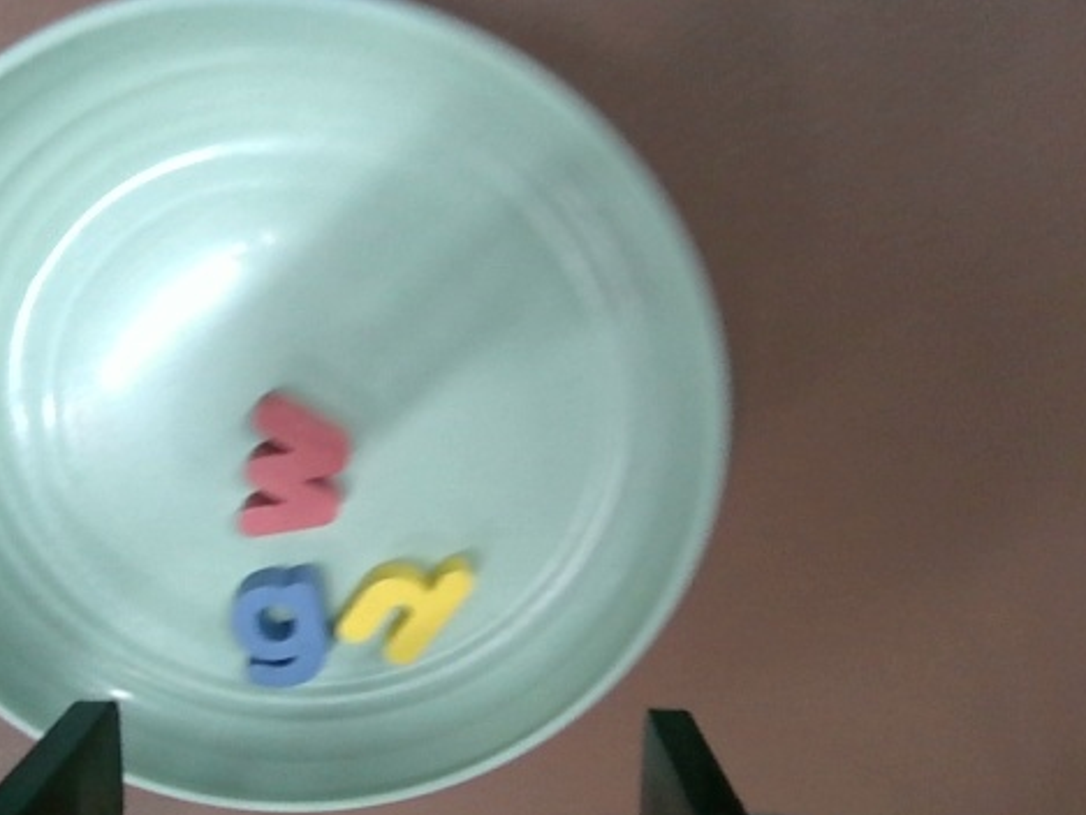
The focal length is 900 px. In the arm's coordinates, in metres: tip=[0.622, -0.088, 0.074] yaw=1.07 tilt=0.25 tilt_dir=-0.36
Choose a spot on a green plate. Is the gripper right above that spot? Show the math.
Green plate: pixel (216, 195)
Going straight down, the gripper lands at: (392, 560)
Error right in the image ≈ -0.036 m
Error up in the image ≈ 0.094 m
Image right, in the arm's axes = (cos(yaw), sin(yaw)) = (cos(1.07), sin(1.07)) = (0.480, 0.877)
Image up, in the arm's axes = (-sin(yaw), cos(yaw)) = (-0.877, 0.480)
Move = error right * image right + error up * image up = -0.036 * (0.480, 0.877) + 0.094 * (-0.877, 0.480) = (-0.100, 0.014) m
Goal = tip + move = (0.622, -0.088) + (-0.100, 0.014) = (0.522, -0.074) m
Distance to move = sqrt((-0.100)^2 + 0.014^2) = 0.101 m
Lined up (within 0.02 m)? 0.101 >= 0.02, so no
